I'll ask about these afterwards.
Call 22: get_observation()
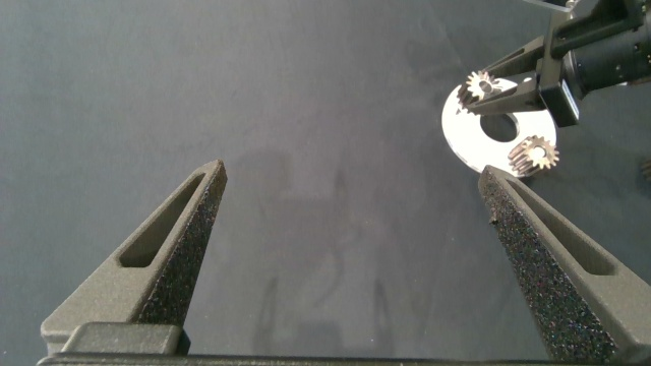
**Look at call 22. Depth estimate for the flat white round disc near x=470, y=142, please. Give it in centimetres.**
38.0

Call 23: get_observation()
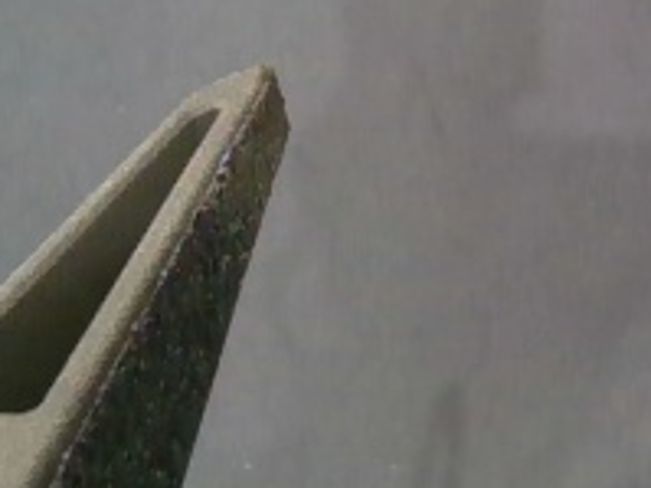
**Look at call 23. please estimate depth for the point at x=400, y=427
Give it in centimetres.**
31.3

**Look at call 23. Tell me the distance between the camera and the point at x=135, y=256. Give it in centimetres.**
10.0

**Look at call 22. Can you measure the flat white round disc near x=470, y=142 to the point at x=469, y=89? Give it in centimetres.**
5.9

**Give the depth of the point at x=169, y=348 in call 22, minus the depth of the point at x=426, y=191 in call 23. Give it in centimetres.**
-26.4

